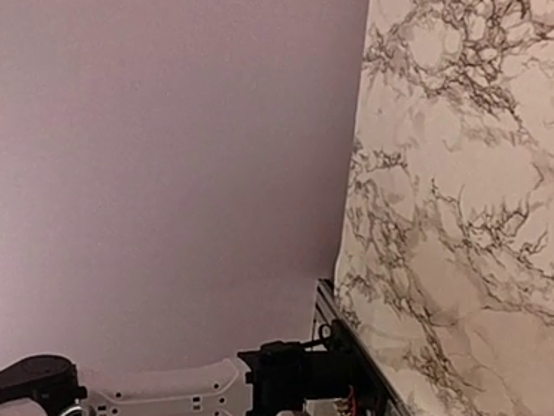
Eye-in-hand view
- real distance the surface at [210, 333] to the surface at [376, 18]: 53.6 centimetres
- depth reading for the surface at [331, 55]: 73.5 centimetres
- the surface at [449, 348] or the surface at [138, 320] in front: The surface at [449, 348]
- further back: the surface at [376, 18] or the surface at [547, 161]: The surface at [376, 18]
- distant one of the surface at [345, 387], the surface at [210, 333]: The surface at [210, 333]
- estimated 3D distance, the surface at [331, 55] to the surface at [345, 387]: 46.6 centimetres
- Euclidean the surface at [547, 161]–the surface at [138, 320]: 65.7 centimetres
